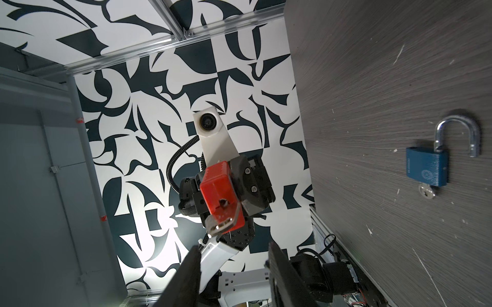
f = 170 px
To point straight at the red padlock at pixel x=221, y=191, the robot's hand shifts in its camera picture up.
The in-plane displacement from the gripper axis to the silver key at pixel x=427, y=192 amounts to 23cm to the right and 4cm down.
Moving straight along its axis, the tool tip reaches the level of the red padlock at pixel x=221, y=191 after 3cm.
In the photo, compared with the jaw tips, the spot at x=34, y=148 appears higher.
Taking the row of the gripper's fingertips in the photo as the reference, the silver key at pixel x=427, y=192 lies above it.
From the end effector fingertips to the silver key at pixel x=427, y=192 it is 25cm.
